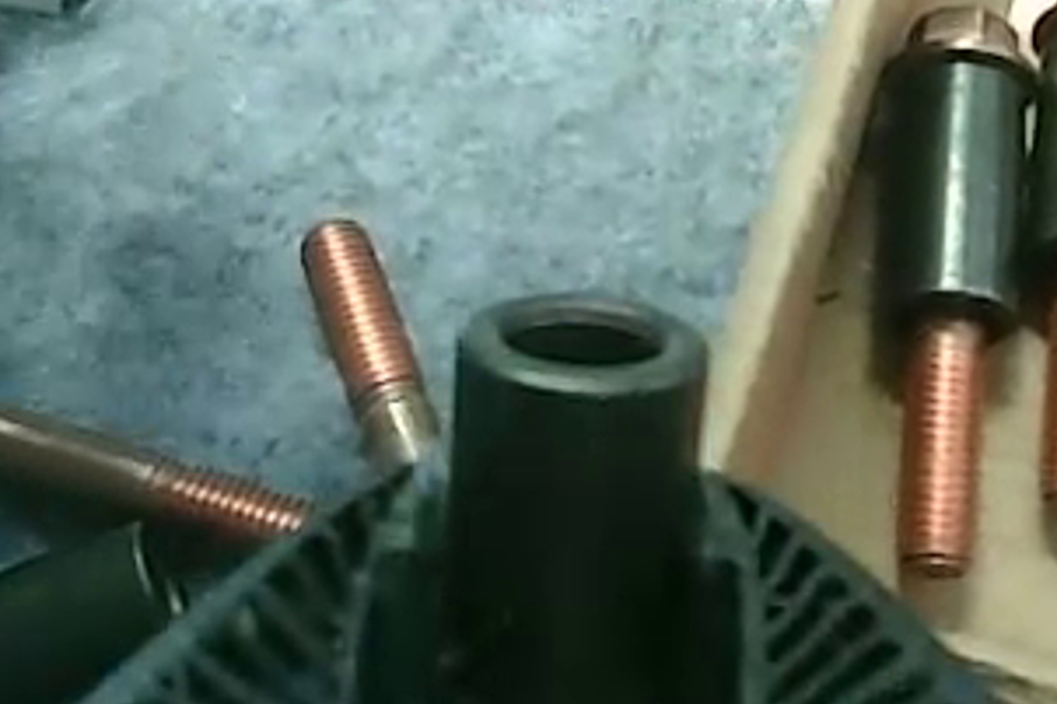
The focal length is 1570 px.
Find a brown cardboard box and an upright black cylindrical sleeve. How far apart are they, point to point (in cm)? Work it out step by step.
Brown cardboard box: at (852, 47), depth ≈ 17.0 cm
Upright black cylindrical sleeve: at (579, 404), depth ≈ 10.7 cm
Difference in the image plane ≈ 4.1 cm
Depth difference = 17.0 − 10.7 = 6.3 cm
Total distance = √(difference in the image plane² + depth difference²) = √(4.1² + 6.3²) = 7.5 cm
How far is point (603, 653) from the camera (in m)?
0.113
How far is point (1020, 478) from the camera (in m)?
0.201
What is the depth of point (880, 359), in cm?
20.8
